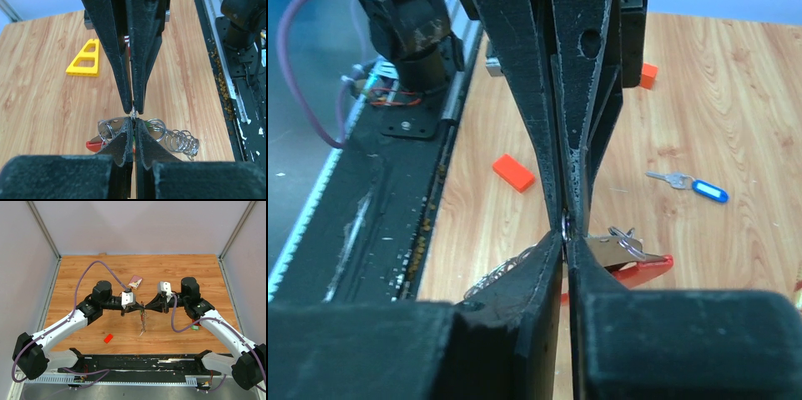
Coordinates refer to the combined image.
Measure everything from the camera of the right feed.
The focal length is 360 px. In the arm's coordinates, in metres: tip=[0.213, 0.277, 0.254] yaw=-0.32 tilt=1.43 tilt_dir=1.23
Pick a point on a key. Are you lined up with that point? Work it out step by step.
Key: at (678, 180)
Going straight down, the gripper lands at: (544, 343)
Gap right in the image ~ 0.161 m
Gap up in the image ~ 0.201 m
Image right, in the arm's axes = (cos(yaw), sin(yaw)) = (cos(-0.32), sin(-0.32)) = (0.949, -0.315)
Image up, in the arm's axes = (-sin(yaw), cos(yaw)) = (0.315, 0.949)
Move = gap right * image right + gap up * image up = 0.161 * (0.949, -0.315) + 0.201 * (0.315, 0.949) = (0.216, 0.140) m
New position = tip + move = (0.213, 0.277) + (0.216, 0.140) = (0.429, 0.417) m
Length of the move = sqrt(0.216**2 + 0.140**2) = 0.257 m
Lined up (within 0.02 m)? 0.257 >= 0.02, so no
